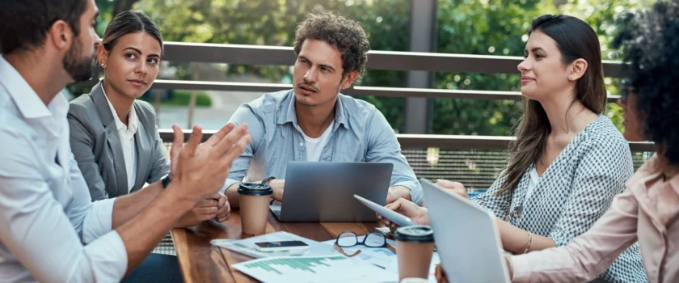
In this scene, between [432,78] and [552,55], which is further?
[432,78]

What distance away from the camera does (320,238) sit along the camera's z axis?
1762 mm

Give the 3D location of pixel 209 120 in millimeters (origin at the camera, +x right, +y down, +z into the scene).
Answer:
(-2096, -346, 11570)

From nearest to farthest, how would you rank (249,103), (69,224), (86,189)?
(69,224), (86,189), (249,103)

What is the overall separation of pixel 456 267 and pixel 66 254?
0.69 meters

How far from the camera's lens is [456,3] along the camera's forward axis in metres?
6.54

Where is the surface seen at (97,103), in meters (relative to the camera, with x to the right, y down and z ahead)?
(-0.76, -0.12, 2.26)

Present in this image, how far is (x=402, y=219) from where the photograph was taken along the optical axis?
1541 mm

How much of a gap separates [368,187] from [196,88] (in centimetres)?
164

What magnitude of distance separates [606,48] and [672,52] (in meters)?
4.23

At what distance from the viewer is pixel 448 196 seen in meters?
1.16

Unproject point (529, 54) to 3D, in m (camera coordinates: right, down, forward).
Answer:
(0.58, -0.26, 2.18)

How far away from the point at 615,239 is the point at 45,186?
113 cm

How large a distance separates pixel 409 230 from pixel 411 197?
0.97 metres

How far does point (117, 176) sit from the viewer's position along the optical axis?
2262mm

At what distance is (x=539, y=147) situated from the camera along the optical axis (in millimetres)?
2199

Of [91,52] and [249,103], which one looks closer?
[91,52]

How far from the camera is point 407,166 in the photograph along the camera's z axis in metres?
2.47

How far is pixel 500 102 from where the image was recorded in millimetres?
6465

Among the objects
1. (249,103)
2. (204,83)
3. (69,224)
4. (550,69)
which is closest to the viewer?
(69,224)

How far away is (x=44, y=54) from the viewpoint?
54.5 inches

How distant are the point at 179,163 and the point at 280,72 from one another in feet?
21.8

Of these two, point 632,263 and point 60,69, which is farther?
point 632,263
